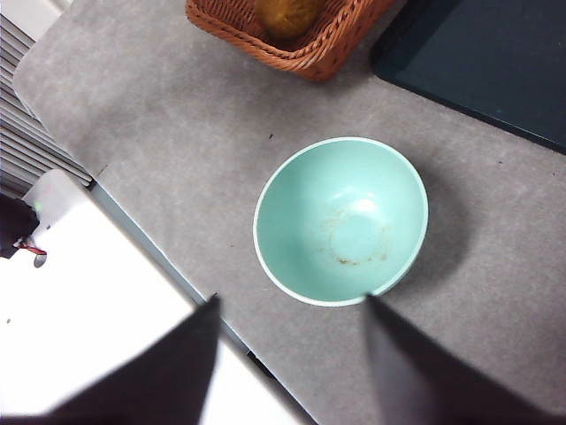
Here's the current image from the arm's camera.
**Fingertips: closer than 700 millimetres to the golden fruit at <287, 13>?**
yes

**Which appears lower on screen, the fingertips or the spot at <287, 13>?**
the fingertips

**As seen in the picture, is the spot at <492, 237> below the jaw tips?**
no

